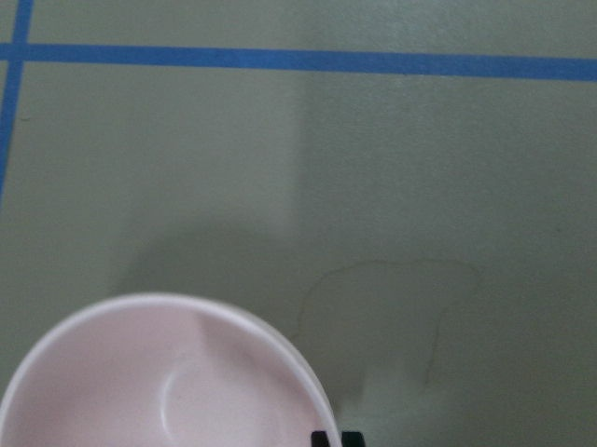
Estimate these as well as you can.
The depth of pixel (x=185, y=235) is 21.2 centimetres.
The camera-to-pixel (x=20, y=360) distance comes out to 22.3 centimetres.
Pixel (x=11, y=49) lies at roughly 23.7 centimetres from the camera.
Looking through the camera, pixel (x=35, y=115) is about 23.2 centimetres away.
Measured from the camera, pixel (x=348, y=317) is 19.6 centimetres away.
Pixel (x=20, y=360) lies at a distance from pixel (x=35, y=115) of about 13.0 centimetres.
